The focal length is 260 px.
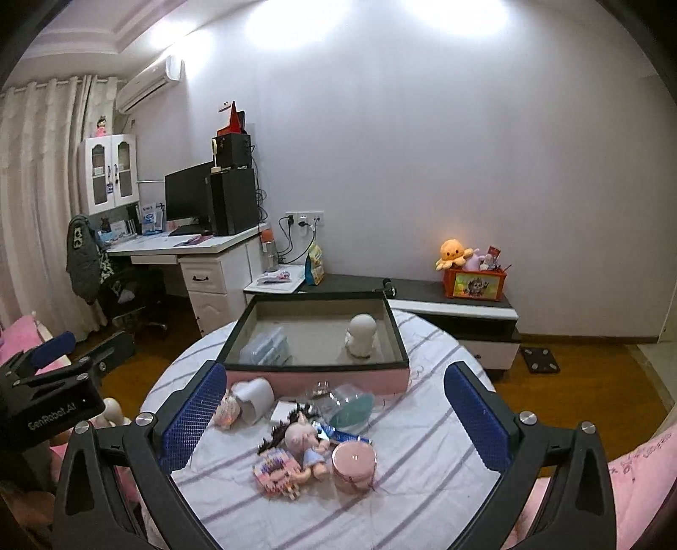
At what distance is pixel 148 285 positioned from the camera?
161.1 cm

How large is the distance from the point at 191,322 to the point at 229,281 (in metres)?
0.923

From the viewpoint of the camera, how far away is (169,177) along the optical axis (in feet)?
4.955

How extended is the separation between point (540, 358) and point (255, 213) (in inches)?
80.85

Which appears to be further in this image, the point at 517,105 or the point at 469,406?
the point at 517,105

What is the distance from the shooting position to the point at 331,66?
111.0 cm

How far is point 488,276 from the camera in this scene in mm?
1181

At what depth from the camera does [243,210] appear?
4.632 ft

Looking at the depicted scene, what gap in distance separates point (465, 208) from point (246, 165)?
128.1 centimetres

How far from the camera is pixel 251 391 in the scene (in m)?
0.313

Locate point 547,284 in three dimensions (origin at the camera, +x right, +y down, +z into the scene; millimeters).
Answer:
(1379, -40, 1267)

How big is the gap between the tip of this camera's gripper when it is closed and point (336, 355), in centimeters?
32.1

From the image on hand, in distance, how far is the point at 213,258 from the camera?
119.0 centimetres

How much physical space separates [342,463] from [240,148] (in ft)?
5.052

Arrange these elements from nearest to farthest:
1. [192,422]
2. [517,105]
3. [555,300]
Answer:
[192,422] → [517,105] → [555,300]

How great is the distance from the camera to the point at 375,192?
1.382m

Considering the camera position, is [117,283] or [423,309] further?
[117,283]

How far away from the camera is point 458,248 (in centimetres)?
122.6

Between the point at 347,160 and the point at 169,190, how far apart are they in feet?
4.251

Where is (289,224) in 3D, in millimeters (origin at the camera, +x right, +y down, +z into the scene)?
(-276, -414, 1585)

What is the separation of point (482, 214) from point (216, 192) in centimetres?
148.8

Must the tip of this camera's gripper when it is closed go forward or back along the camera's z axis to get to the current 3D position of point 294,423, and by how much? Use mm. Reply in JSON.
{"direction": "forward", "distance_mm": 150}

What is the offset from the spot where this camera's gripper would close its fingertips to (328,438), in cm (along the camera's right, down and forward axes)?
(-0.7, 13.7, 14.3)

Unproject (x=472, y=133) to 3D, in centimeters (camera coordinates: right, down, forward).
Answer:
(75.7, -85.7, 108.5)

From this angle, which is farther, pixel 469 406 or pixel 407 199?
pixel 407 199

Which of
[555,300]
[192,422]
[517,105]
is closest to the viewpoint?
[192,422]

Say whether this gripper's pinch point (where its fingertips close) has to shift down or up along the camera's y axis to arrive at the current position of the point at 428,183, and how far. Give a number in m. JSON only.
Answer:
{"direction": "up", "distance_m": 0.622}
